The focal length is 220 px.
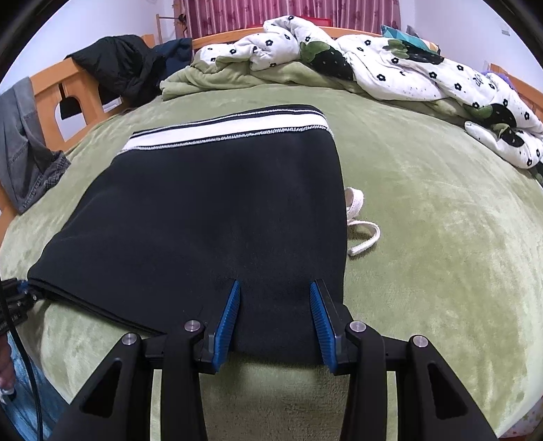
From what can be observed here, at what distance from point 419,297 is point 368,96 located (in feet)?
2.037

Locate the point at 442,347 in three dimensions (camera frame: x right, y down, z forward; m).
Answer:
(0.122, 0.089, 0.097)

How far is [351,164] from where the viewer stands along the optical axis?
0.839 ft

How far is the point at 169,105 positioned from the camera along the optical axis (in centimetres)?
61.4

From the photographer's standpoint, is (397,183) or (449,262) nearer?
(449,262)

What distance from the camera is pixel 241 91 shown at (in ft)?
1.918

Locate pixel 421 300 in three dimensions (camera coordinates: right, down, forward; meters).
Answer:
(0.113, 0.059, 0.126)

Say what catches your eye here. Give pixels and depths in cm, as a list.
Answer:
- white drawstring (375, 232): 16.4 cm
- white-striped waistband (228, 129): 21.4 cm

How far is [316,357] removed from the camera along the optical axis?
92mm

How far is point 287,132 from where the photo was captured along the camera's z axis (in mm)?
190

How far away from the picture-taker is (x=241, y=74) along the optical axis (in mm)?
620

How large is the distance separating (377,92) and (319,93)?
0.171 m

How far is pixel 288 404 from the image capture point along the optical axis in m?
0.091

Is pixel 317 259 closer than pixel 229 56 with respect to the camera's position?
Yes

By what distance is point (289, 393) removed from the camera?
96mm

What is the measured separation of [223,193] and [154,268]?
76mm

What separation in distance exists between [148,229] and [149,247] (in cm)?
1.9

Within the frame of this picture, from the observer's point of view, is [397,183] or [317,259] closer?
[317,259]
